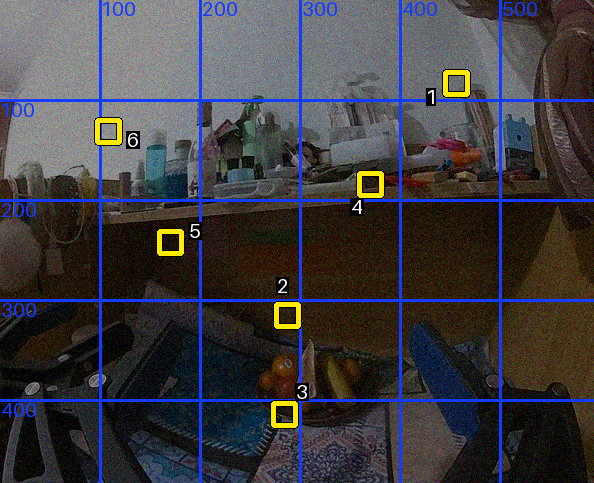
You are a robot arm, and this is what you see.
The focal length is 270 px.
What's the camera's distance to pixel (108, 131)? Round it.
67 cm.
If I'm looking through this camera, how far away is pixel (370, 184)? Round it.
28 cm.
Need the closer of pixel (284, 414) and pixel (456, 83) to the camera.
Pixel (284, 414).
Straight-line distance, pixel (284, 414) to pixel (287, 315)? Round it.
23 cm.
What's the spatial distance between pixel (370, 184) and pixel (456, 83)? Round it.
38 cm.
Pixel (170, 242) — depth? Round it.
61 cm.
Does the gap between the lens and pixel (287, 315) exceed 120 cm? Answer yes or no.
No.
